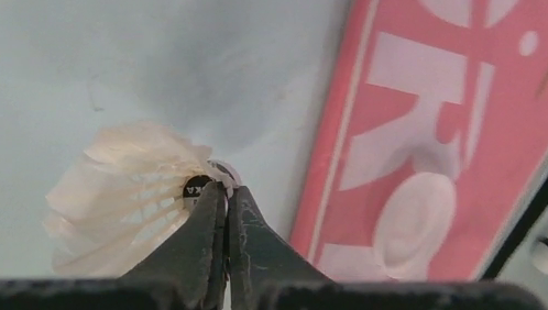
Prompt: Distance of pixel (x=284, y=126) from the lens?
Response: Roughly 252 millimeters.

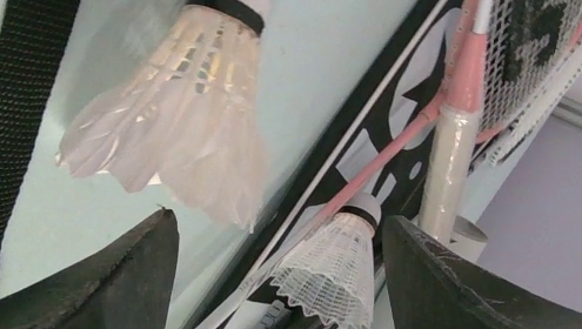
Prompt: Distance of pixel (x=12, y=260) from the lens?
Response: Roughly 170 millimeters.

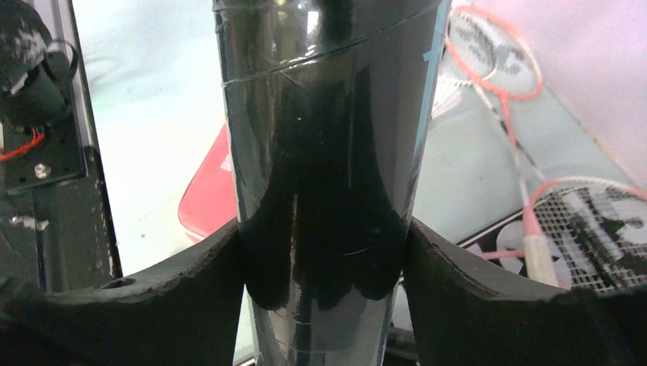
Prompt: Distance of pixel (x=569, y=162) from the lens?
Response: Roughly 508 millimeters.

